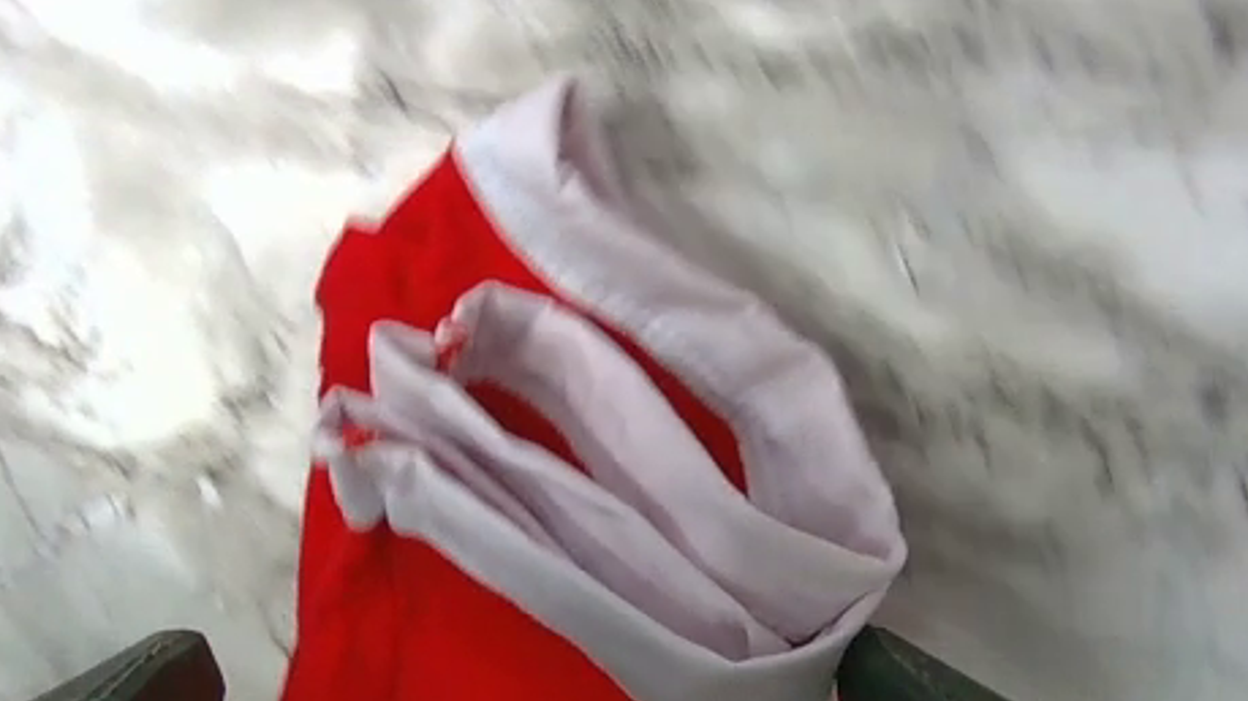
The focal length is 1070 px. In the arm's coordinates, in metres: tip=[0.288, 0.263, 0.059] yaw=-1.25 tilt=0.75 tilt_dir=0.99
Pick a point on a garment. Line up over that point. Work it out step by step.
Garment: pixel (599, 544)
Going straight down, the gripper lands at: (546, 639)
Offset right in the image: about 0.007 m
Offset up in the image: about 0.014 m
Image right, in the arm's axes = (cos(yaw), sin(yaw)) = (cos(-1.25), sin(-1.25)) = (0.315, -0.949)
Image up, in the arm's axes = (-sin(yaw), cos(yaw)) = (0.949, 0.315)
Move = offset right * image right + offset up * image up = 0.007 * (0.315, -0.949) + 0.014 * (0.949, 0.315) = (0.015, -0.002) m
Goal = tip + move = (0.288, 0.263) + (0.015, -0.002) = (0.303, 0.261) m
Distance to move = sqrt(0.015^2 + (-0.002)^2) = 0.015 m
Already lined up (within 0.02 m)? 0.015 < 0.02, so yes
